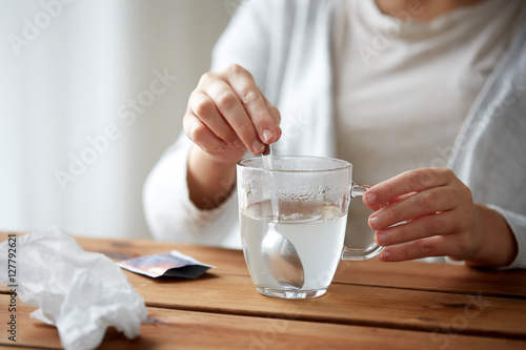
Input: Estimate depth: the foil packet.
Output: Around 66.3 centimeters.
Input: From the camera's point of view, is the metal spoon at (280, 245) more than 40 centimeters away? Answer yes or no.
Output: Yes.
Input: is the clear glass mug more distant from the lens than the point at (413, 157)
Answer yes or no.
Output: No.
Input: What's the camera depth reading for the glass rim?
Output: Around 64.2 centimeters.
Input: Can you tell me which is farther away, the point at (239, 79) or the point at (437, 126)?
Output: The point at (437, 126).
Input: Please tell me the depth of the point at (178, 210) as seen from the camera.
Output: Around 84.2 centimeters.
